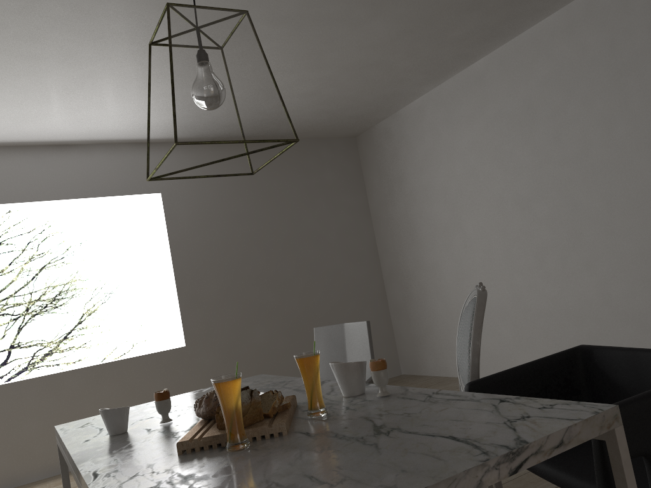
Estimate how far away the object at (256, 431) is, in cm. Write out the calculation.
Edges: (176, 445), (294, 413)
True size: about 32.4 cm
Size in the image = sqrt((294 - 176)^2 + (445 - 413)^2) = 122 px
Focal length: about 560 px
Depth = focal length * true size / size in the image = 560 * 32.4 / 122 = 148.7 cm
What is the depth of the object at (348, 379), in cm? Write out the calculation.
Edges: (329, 365), (367, 365)
True size: about 11.3 cm
Size in the image = 367 - 329 = 38 px
Depth = focal length * true size / size in the image = 560 * 11.3 / 38 = 166.5 cm
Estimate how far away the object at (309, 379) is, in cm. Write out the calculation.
Edges: (306, 353), (321, 417)
True size: about 17.3 cm
Size in the image = sqrt((321 - 306)^2 + (417 - 353)^2) = 66 px
Depth = focal length * true size / size in the image = 560 * 17.3 / 66 = 146.8 cm
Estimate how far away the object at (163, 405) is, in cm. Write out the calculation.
Edges: (161, 390), (166, 422)
True size: about 10.3 cm
Size in the image = sqrt((166 - 161)^2 + (422 - 390)^2) = 32 px
Depth = focal length * true size / size in the image = 560 * 10.3 / 32 = 180.2 cm
